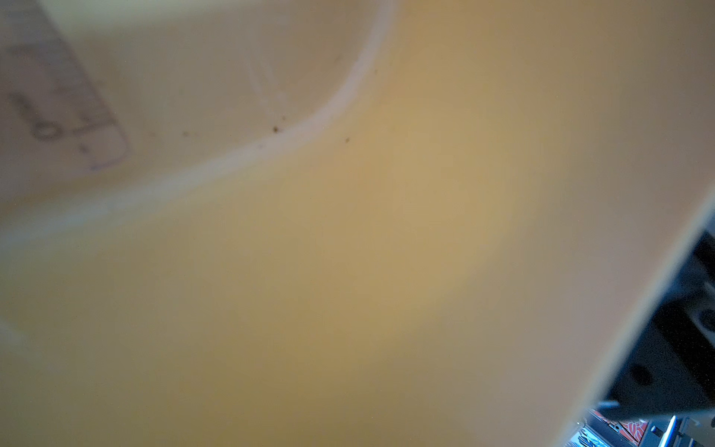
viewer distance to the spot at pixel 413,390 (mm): 67
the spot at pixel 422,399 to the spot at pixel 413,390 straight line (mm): 3
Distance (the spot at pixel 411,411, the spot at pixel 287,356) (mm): 34
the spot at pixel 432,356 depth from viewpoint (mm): 72
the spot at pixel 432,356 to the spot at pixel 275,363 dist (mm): 43
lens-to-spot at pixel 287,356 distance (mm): 62
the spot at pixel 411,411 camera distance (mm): 64
